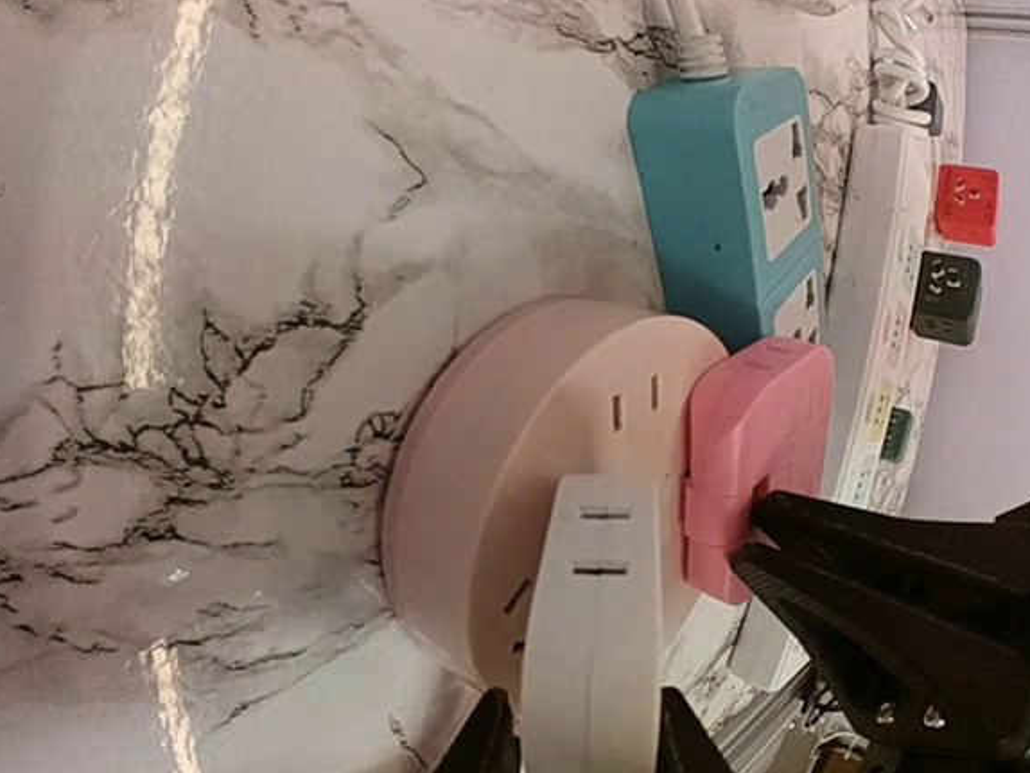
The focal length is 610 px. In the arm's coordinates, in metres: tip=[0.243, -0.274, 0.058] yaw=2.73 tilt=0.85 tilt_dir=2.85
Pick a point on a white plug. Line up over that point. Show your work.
White plug: pixel (591, 682)
Going straight down, the gripper lands at: (495, 657)
Error right in the picture ≈ -0.010 m, after correcting for the viewing angle (in raw pixels, the point is right of the landing spot)
Error up in the picture ≈ 0.023 m, after correcting for the viewing angle (in raw pixels, the point is below the landing spot)
Picture right, in the arm's axes = (cos(yaw), sin(yaw)) = (cos(2.73), sin(2.73)) = (-0.916, 0.400)
Picture up, in the arm's axes = (-sin(yaw), cos(yaw)) = (-0.400, -0.916)
Move = error right · picture right + error up · picture up = -0.010 · (-0.916, 0.400) + 0.023 · (-0.400, -0.916) = (0.000, -0.025) m
Goal = tip + move = (0.243, -0.274) + (0.000, -0.025) = (0.243, -0.299) m
Distance to move = √(0.000² + (-0.025)²) = 0.025 m
Already lined up (within 0.02 m)? 0.025 ≥ 0.02, so no
